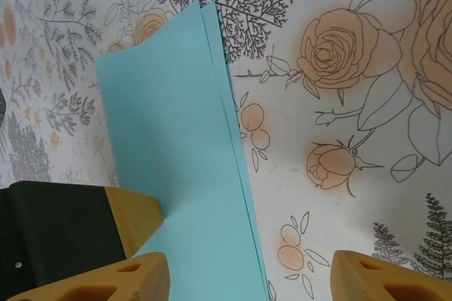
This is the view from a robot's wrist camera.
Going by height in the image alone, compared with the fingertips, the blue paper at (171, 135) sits higher.
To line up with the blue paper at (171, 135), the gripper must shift left.
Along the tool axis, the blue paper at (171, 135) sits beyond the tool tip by 8.2 cm.
